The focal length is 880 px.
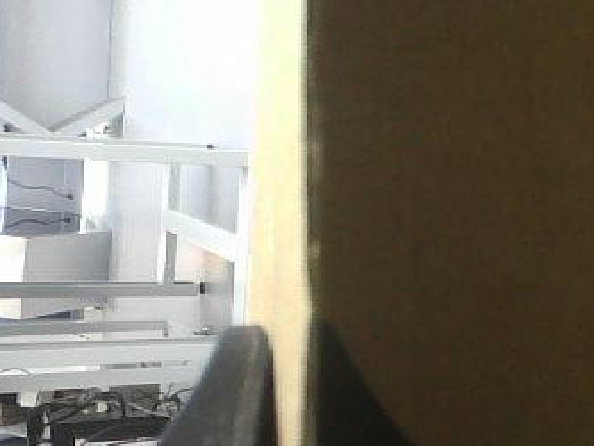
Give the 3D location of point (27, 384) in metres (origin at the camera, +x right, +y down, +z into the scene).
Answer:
(-0.807, 0.482, 2.679)

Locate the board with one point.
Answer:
(564, 127)

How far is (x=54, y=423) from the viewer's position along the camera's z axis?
2.918 m

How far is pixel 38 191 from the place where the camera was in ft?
19.100

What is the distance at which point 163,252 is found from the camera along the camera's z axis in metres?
3.781

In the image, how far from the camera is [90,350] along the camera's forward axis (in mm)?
2785

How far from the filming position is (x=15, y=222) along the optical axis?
574.7 cm

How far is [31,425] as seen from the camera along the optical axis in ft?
9.837

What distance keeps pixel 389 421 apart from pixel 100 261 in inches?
197.93

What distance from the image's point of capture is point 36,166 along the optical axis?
5818 mm

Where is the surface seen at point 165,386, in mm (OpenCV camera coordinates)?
(-447, 550, 3028)

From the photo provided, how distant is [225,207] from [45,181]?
300.2cm

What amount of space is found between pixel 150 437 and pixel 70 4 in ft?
10.572

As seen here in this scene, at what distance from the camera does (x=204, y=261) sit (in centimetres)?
351.8
